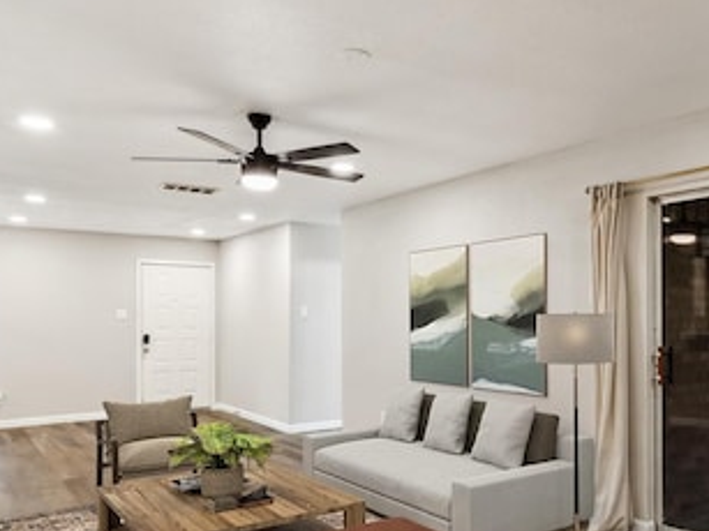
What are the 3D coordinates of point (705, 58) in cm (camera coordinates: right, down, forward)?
(166, -97, 313)

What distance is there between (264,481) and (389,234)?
300cm

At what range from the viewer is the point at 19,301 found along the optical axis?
9306 millimetres

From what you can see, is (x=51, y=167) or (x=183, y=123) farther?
(x=51, y=167)

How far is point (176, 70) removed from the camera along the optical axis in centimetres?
359

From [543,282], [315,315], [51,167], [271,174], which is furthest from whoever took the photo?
[315,315]

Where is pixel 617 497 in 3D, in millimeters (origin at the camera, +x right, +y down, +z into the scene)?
(1658, 1461, 4042)

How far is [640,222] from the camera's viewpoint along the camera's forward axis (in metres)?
4.22

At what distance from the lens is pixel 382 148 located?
4.95m

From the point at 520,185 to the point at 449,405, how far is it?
5.75ft

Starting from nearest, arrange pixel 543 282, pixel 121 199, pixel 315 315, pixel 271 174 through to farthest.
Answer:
1. pixel 271 174
2. pixel 543 282
3. pixel 121 199
4. pixel 315 315

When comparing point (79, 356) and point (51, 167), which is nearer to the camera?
point (51, 167)

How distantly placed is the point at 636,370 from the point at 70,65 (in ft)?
11.6

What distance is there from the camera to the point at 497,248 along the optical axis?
5310 mm

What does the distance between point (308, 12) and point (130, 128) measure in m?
2.11

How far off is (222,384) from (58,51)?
23.8 feet

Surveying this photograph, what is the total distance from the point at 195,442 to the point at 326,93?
6.68 feet

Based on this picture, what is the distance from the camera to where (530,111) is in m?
4.02

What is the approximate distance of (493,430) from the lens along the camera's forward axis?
457 centimetres

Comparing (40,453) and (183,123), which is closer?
(183,123)

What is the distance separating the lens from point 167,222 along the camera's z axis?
8.77 m

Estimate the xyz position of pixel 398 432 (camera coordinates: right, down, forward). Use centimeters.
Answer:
(38, 137, 552)
